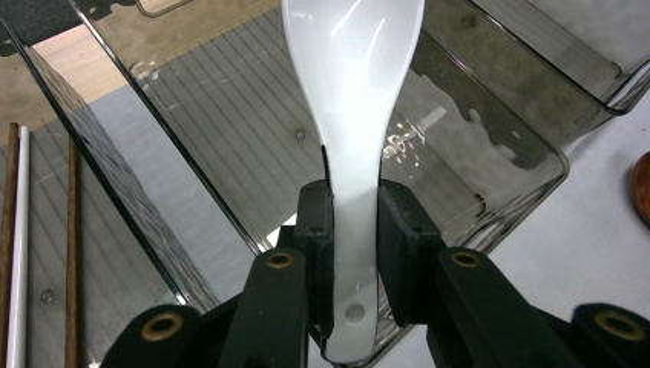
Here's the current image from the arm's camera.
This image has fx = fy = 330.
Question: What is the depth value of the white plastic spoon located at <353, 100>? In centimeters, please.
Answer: ~8 centimeters

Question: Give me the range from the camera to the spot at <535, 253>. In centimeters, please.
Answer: ~23 centimeters

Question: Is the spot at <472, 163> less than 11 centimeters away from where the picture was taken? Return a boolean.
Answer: false

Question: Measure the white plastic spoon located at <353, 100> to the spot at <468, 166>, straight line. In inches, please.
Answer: ~7 inches

